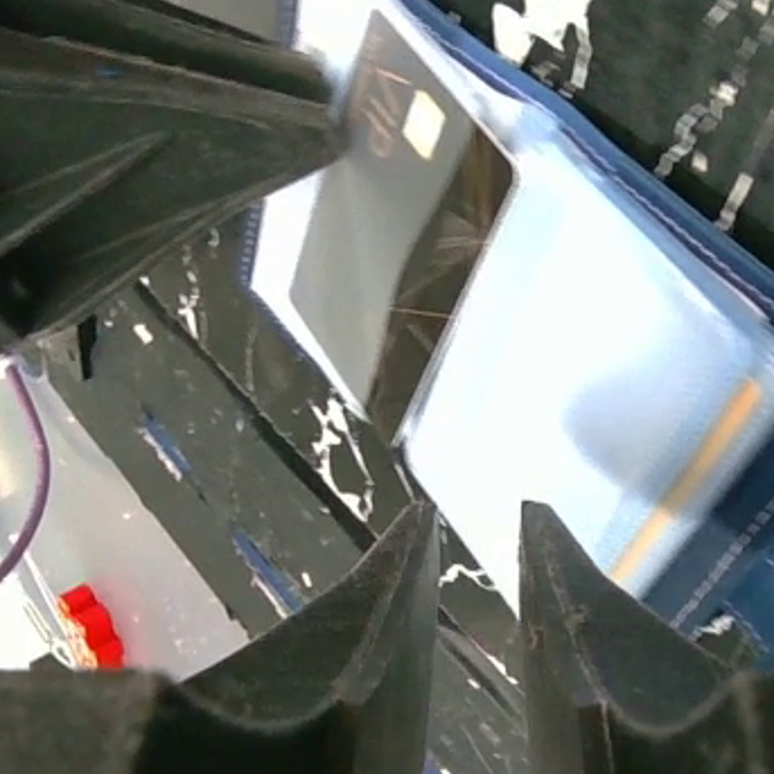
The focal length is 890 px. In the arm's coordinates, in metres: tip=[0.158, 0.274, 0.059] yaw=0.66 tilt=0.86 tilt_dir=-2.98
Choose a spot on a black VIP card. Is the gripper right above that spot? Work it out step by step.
Black VIP card: pixel (407, 206)
Going straight down, the gripper lands at: (585, 462)
Error right in the picture ≈ -0.054 m
Error up in the picture ≈ 0.037 m
Picture right, in the arm's axes = (cos(yaw), sin(yaw)) = (cos(0.66), sin(0.66)) = (0.790, 0.613)
Picture up, in the arm's axes = (-sin(yaw), cos(yaw)) = (-0.613, 0.790)
Move = error right * picture right + error up * picture up = -0.054 * (0.790, 0.613) + 0.037 * (-0.613, 0.790) = (-0.065, -0.004) m
Goal = tip + move = (0.158, 0.274) + (-0.065, -0.004) = (0.093, 0.270) m
Distance to move = sqrt((-0.065)^2 + (-0.004)^2) = 0.065 m
Lined up (within 0.02 m)? 0.065 >= 0.02, so no
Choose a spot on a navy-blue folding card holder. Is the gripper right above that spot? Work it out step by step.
Navy-blue folding card holder: pixel (734, 549)
Going straight down, the gripper lands at: (585, 462)
Error right in the picture ≈ 0.029 m
Error up in the picture ≈ -0.008 m
Picture right, in the arm's axes = (cos(yaw), sin(yaw)) = (cos(0.66), sin(0.66)) = (0.790, 0.613)
Picture up, in the arm's axes = (-sin(yaw), cos(yaw)) = (-0.613, 0.790)
Move = error right * picture right + error up * picture up = 0.029 * (0.790, 0.613) + (-0.008) * (-0.613, 0.790) = (0.028, 0.011) m
Goal = tip + move = (0.158, 0.274) + (0.028, 0.011) = (0.186, 0.285) m
Distance to move = sqrt(0.028^2 + 0.011^2) = 0.030 m
Lined up (within 0.02 m)? 0.030 >= 0.02, so no
